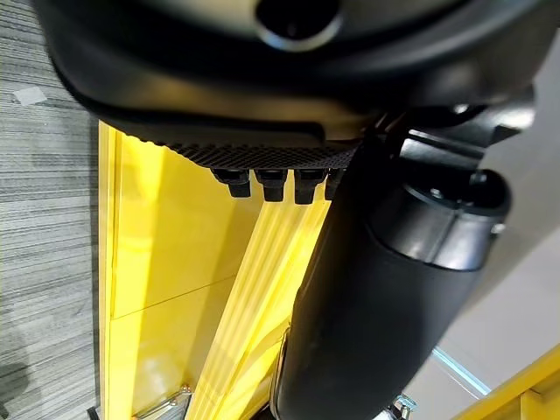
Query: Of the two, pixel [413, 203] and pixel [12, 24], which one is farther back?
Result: pixel [12, 24]
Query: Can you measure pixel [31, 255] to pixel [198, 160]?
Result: 31.8 inches
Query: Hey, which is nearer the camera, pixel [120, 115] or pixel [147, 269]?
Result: pixel [120, 115]
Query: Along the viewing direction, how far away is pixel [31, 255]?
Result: 24.8 inches
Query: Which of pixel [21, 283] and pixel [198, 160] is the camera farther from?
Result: pixel [21, 283]
